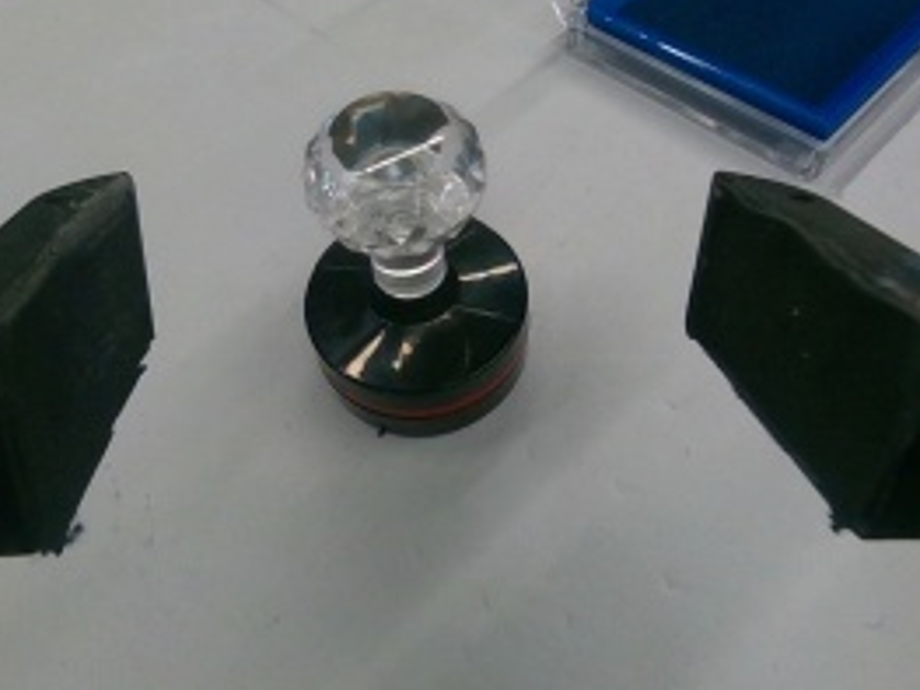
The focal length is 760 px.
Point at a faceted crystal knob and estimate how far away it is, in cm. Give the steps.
Pixel: (393, 155)
Endpoints: (343, 239), (471, 125)
Size in the image = sqrt((471 - 343)^2 + (239 - 125)^2) = 171 px
Real size ≈ 3.2 cm
Distance = focal length * real size / size in the image = 760 * 3.2 / 171 = 14.2 cm
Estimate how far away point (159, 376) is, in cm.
20.3
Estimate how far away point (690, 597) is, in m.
0.154
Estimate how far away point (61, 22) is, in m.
0.304
